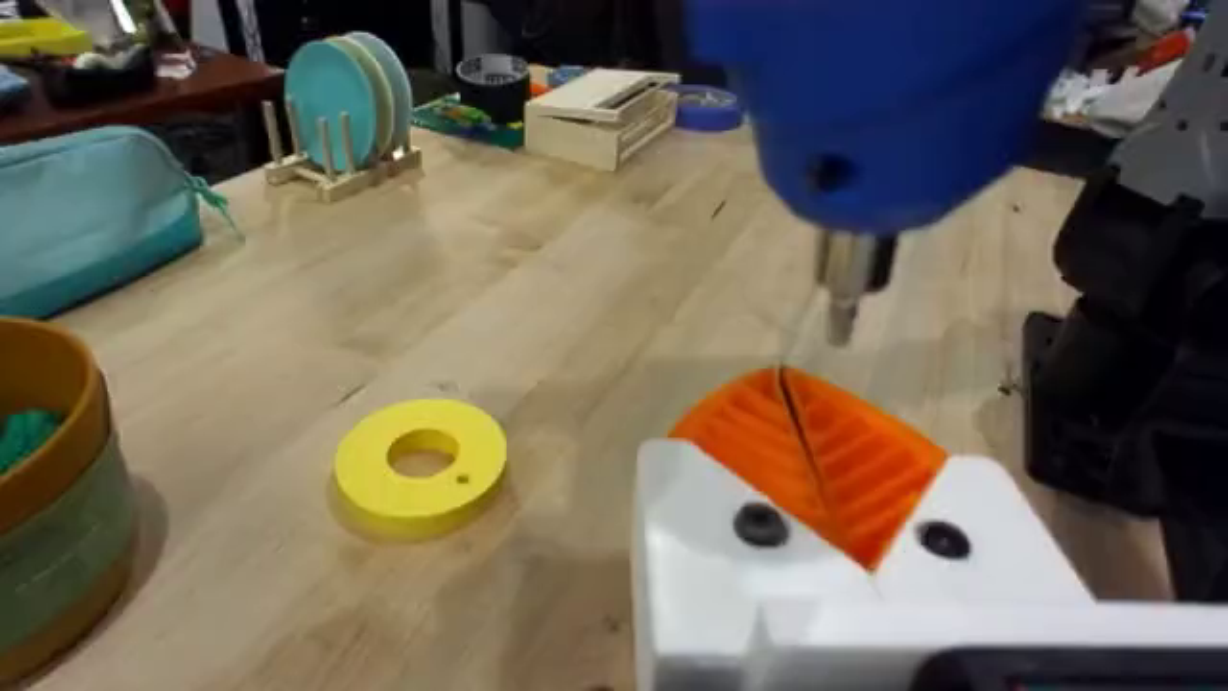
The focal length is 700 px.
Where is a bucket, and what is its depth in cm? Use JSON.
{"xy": [48, 503], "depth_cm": 24.8}
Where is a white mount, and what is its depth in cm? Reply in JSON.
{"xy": [998, 567], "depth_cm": 11.1}
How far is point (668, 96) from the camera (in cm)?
85.2
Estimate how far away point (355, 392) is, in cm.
43.1
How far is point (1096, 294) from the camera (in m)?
0.376
